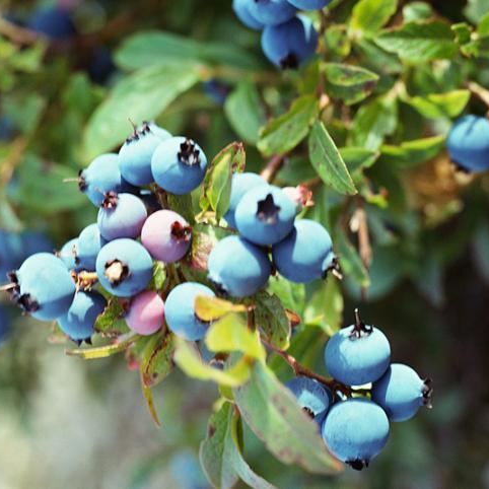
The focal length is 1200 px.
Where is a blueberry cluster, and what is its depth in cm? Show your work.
Position in the image: (353, 394)
Endpoints: (347, 463), (373, 327)
Apparent span = √((373 − 347)² + (463 − 327)²) = 138 px
Real span ≈ 2.1 cm
Depth = focal length × real span / apparent span = 1200 × 2.1 / 138 = 18.3 cm
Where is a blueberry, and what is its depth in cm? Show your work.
Position in the image: (355, 431)
Endpoints: (351, 466), (360, 398)
Apparent span = √((360 − 351)² + (466 − 398)²) = 69 px
Real span ≈ 1.0 cm
Depth = focal length × real span / apparent span = 1200 × 1.0 / 69 = 17.4 cm
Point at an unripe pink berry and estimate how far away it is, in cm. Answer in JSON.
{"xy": [145, 312], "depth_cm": 17.7}
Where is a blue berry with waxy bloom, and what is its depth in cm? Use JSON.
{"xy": [357, 354], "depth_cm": 17.9}
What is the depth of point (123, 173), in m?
0.184
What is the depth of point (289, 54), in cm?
21.3
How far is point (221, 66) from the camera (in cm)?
26.8
